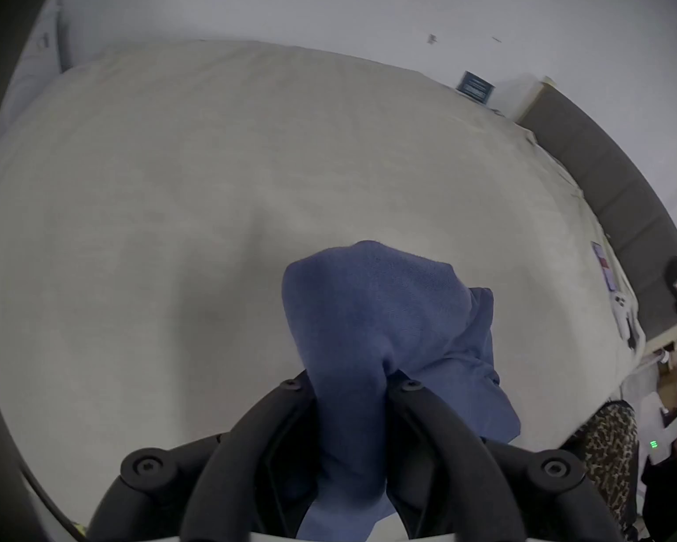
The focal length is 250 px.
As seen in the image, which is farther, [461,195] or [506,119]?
[506,119]

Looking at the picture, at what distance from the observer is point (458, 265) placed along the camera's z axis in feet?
0.93

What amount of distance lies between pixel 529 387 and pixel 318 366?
0.30 m

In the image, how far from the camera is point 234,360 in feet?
0.57

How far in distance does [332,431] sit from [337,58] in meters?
0.90

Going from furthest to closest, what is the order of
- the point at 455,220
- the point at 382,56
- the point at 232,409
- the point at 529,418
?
the point at 382,56, the point at 455,220, the point at 529,418, the point at 232,409

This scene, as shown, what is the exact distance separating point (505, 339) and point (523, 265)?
15.5 centimetres

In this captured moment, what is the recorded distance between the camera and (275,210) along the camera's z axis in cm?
24.6

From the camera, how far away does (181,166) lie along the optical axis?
239mm

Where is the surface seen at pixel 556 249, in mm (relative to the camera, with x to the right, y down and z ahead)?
(466, -43, 395)

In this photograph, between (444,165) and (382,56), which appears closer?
(444,165)

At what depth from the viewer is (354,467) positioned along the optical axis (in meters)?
0.08

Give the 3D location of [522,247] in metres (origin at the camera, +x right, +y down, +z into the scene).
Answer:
(0.316, -0.039, 0.352)

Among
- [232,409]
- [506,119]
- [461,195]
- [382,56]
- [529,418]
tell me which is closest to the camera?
[232,409]

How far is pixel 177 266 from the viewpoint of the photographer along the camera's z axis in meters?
0.19

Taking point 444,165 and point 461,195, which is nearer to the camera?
point 461,195

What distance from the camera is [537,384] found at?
234 millimetres

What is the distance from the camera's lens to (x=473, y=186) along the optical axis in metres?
0.39

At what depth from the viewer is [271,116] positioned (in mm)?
323

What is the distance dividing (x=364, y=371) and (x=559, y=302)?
44.2 cm

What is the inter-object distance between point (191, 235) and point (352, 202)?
0.18 metres

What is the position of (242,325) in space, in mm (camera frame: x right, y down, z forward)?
(-77, 44, 188)

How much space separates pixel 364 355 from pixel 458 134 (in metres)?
0.60
